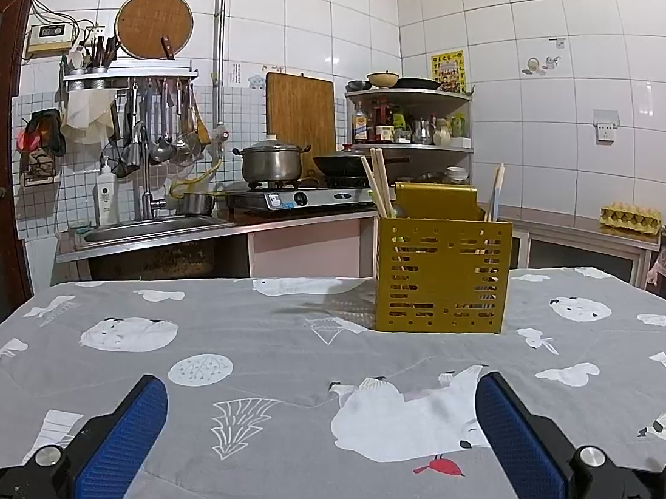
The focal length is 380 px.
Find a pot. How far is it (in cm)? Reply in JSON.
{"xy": [274, 166], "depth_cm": 142.7}
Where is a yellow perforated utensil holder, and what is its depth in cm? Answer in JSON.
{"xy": [442, 275], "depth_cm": 39.7}
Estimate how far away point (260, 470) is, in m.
0.212
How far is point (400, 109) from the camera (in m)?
2.091
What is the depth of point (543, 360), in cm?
33.0
